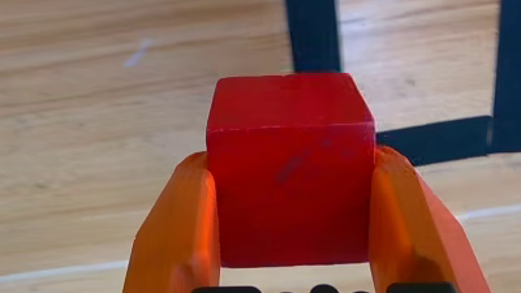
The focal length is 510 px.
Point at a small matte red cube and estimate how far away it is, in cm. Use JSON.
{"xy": [289, 136], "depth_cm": 12.2}
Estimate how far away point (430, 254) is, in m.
0.098
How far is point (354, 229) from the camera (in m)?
0.132
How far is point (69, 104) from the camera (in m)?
0.207
